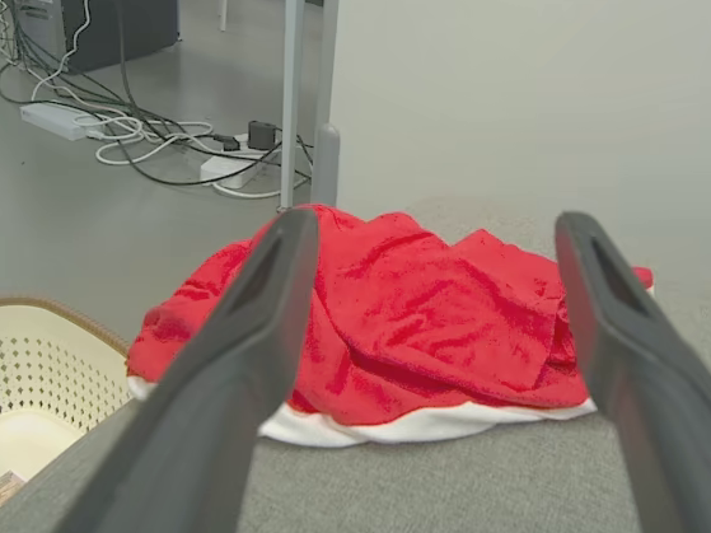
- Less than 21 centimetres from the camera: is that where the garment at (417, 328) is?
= No
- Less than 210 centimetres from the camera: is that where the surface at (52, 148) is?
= Yes
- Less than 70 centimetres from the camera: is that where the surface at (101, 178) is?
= No
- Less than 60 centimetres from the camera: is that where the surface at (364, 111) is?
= No
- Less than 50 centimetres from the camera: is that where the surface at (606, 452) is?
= Yes
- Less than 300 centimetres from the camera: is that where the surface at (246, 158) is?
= Yes
